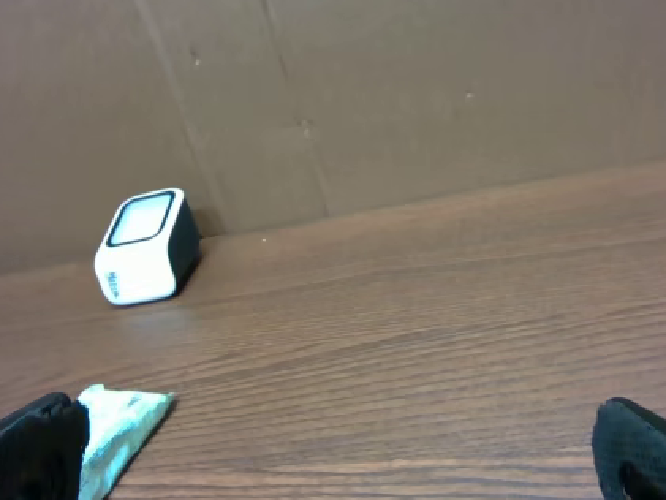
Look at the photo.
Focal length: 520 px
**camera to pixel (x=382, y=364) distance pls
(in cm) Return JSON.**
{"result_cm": 38}

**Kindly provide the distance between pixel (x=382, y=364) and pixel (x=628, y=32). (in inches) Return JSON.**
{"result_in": 16}

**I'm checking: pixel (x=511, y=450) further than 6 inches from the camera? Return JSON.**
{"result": true}

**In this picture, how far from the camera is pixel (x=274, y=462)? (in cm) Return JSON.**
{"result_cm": 33}

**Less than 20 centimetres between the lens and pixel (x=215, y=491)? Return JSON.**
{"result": false}

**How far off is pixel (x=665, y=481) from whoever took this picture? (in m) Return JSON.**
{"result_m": 0.07}

